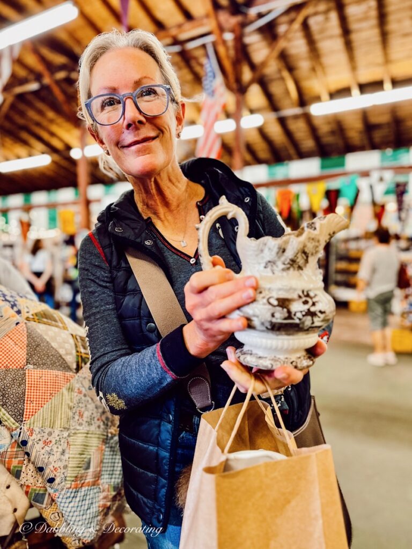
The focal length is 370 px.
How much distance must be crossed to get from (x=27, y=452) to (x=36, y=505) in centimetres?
17

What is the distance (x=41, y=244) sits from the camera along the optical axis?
18.6 feet

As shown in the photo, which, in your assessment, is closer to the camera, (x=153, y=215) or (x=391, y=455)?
(x=153, y=215)

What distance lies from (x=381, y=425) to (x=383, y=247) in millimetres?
2547

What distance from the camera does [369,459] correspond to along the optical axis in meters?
2.81

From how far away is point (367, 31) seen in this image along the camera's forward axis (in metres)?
6.49

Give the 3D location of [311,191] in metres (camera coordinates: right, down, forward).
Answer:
(1.56, -1.23, 5.51)

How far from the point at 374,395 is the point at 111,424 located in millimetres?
3539

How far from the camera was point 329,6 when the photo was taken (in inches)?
238

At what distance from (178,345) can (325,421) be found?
10.2 feet

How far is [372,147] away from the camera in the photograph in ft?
33.2

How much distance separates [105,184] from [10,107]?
421cm

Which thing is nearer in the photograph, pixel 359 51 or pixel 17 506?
pixel 17 506

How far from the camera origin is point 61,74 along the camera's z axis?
7.81 metres

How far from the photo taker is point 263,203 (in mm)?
1102

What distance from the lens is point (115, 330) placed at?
91 centimetres

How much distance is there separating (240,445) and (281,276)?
0.42 metres

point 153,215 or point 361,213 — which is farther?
point 361,213

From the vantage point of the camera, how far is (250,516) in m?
0.60

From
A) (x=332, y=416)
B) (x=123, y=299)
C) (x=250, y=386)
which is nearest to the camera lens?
(x=250, y=386)

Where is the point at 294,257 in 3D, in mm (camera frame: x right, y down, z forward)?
(154, -30, 647)

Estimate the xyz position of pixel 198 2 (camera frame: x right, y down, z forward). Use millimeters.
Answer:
(-115, -4307, 5883)

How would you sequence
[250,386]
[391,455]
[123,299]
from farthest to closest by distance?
[391,455], [123,299], [250,386]
